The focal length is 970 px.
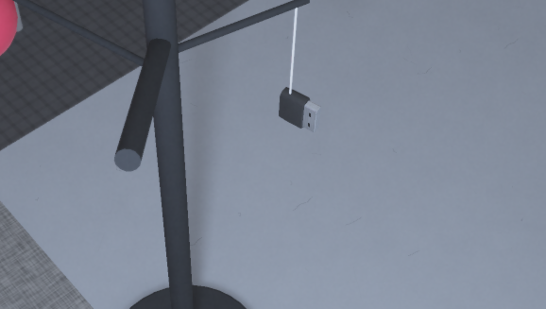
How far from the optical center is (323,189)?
40.00 inches

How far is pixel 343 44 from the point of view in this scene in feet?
3.769

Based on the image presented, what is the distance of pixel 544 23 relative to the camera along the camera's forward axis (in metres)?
1.185

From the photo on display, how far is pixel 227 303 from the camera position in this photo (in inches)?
35.91

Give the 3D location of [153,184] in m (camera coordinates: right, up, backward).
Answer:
(-0.124, -0.031, -1.013)

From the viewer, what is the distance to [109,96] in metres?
1.085

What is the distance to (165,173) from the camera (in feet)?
2.151

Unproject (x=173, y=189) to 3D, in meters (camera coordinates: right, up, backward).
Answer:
(-0.068, -0.024, -0.669)

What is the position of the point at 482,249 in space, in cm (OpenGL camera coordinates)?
(21.2, -9.7, -97.6)

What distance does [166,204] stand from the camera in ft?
2.248

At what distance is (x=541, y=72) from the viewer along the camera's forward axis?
3.716ft

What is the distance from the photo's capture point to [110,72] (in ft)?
7.799
